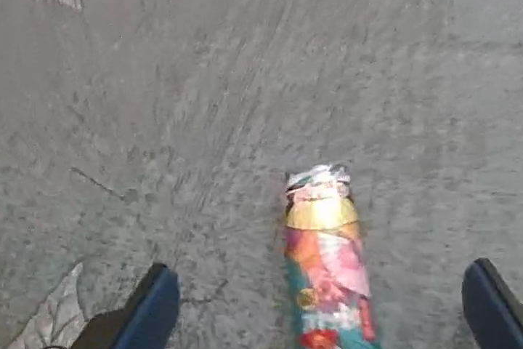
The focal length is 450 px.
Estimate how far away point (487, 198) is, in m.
0.143
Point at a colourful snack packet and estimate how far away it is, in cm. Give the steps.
Pixel: (334, 313)
Opposite edges: (291, 301), (369, 286)
Size in pixels = sqrt((369 - 291)**2 + (301 - 286)**2) = 79 px
True size ~ 2.2 cm
Depth = focal length * true size / size in pixels = 450 * 2.2 / 79 = 12.5 cm
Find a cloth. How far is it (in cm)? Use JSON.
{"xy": [396, 30], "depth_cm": 19.9}
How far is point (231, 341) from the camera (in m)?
0.122
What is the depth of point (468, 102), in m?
0.169
